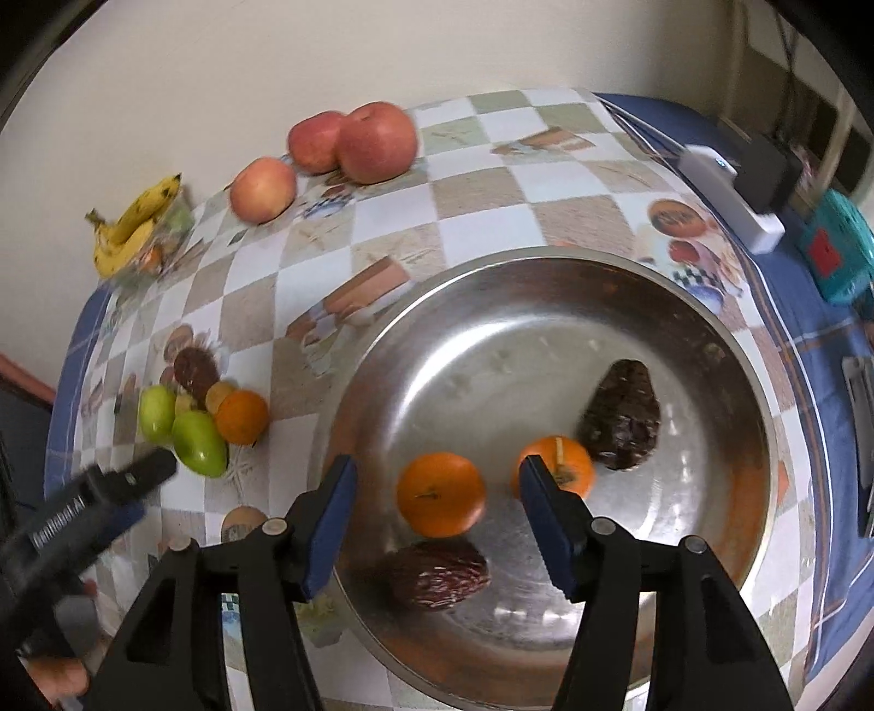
Edge to edge, the smooth round orange at (441,490) spans 3.8 centimeters.
Measured from the camera, the smooth round orange at (441,490) is 13.2 centimeters away.
Checking the dark wrinkled fruit at (617,430) against the shiny steel bowl at (492,359), the farther from the camera turns out to be the shiny steel bowl.
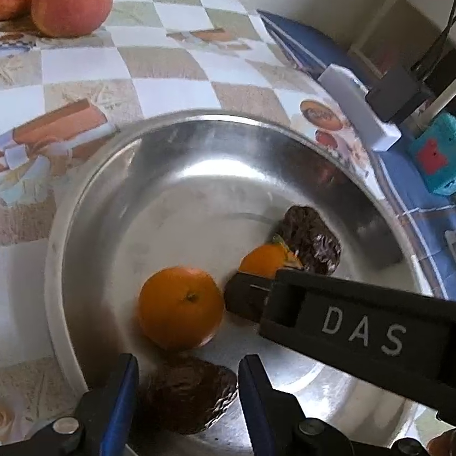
Edge to edge, the orange at (180,310) spans 3.8 centimeters.
Measured from the camera, the steel bowl at (195,189) is 20.4 centimeters away.
